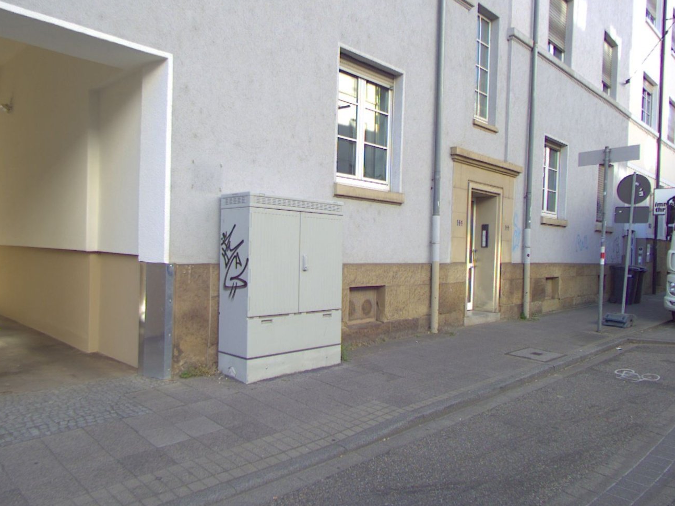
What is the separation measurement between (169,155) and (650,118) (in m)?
17.9

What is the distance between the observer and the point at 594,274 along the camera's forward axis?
14.3 m

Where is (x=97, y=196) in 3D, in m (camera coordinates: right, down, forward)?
(-2.90, -0.65, 6.03)

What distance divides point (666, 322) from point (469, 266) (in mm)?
5278

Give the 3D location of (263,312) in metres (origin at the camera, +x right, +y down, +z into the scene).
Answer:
(-0.75, 0.58, 5.17)

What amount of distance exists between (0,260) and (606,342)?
33.6 ft

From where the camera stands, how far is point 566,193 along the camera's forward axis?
512 inches

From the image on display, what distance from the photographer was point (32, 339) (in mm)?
6531

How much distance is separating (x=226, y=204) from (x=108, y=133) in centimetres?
181

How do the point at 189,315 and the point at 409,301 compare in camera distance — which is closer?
the point at 189,315

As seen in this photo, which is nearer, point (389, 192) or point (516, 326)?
point (389, 192)

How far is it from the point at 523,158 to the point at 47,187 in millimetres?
8882

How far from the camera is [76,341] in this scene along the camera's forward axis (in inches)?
250

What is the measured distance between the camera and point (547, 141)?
11.8m

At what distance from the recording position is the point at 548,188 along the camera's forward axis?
1250cm

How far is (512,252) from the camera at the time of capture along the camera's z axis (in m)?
10.7

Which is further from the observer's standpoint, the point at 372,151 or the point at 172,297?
the point at 372,151

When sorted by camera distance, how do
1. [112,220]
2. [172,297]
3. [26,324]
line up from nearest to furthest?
1. [172,297]
2. [112,220]
3. [26,324]

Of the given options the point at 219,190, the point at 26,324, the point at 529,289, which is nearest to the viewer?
the point at 219,190

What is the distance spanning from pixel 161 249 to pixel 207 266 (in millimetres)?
510

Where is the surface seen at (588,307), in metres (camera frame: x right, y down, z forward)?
(5.99, 1.27, 13.04)

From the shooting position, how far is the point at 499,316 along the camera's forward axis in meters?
10.3

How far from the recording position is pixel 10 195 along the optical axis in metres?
8.06
